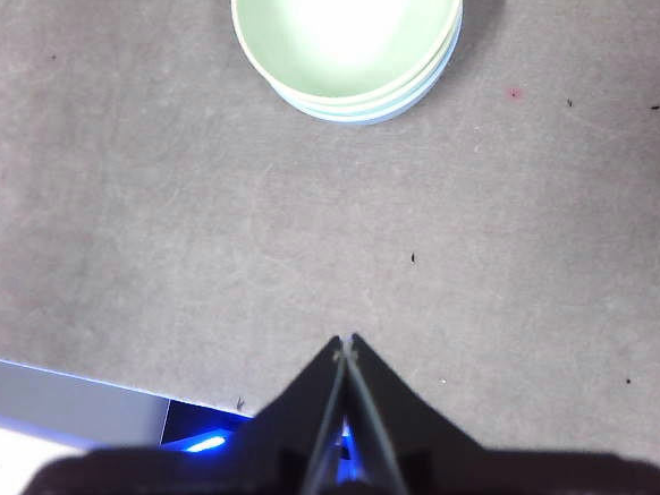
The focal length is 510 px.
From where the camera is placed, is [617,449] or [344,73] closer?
[617,449]

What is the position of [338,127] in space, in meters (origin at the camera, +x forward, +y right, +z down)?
(0.383, 0.006, -0.090)

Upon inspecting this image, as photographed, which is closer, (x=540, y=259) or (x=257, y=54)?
(x=257, y=54)

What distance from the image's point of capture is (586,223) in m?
0.337

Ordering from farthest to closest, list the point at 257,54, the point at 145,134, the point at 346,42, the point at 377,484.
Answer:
the point at 145,134
the point at 346,42
the point at 257,54
the point at 377,484

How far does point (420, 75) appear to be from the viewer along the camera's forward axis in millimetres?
300

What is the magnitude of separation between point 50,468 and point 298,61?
345 mm

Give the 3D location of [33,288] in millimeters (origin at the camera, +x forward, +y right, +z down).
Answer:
(424, -240, 33)

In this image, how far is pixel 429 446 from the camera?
0.079 meters

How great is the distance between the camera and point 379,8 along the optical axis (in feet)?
1.198

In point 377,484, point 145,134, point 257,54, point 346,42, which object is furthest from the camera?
point 145,134

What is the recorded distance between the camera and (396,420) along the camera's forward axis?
0.087 meters

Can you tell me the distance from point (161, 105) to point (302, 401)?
1.227 feet

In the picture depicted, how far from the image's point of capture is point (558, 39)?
1.157 ft

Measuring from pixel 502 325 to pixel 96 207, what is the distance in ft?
1.065

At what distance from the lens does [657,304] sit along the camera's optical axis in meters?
0.323

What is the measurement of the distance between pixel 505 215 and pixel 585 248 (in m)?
0.056

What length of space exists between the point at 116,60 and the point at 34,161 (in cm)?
10.8

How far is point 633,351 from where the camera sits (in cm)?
32.3

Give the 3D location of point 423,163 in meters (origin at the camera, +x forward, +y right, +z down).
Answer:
(0.366, 0.067, -0.060)

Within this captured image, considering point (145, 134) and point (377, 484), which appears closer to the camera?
point (377, 484)

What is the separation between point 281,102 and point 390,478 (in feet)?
1.156

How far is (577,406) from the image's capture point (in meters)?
0.327
